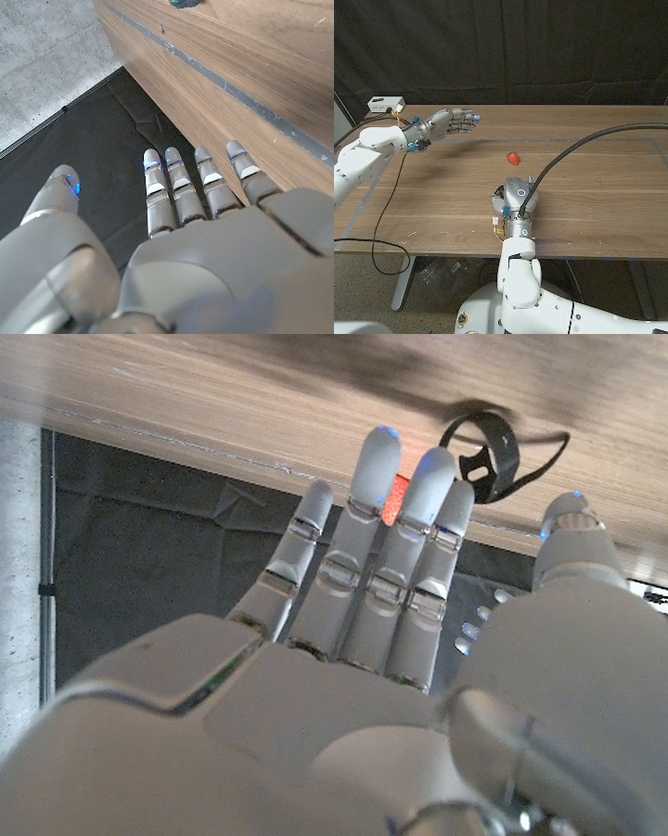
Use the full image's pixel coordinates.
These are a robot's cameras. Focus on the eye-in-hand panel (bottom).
> Relative to the camera, is point (x=567, y=371) nearer than point (x=199, y=492)? Write 1 for yes and 0 for no.
1
> Is point (x=561, y=445) or is point (x=437, y=664) the farther one from the camera?
point (x=437, y=664)
> Who is nearer to the camera, point (x=283, y=407) or point (x=173, y=597)?
point (x=283, y=407)
> Is the camera more than 60 cm away from point (x=138, y=428)? Write 1 for yes and 0 for no.
0
> How distant is point (x=567, y=371) from point (x=283, y=407) in cm? Digits only.
15.9
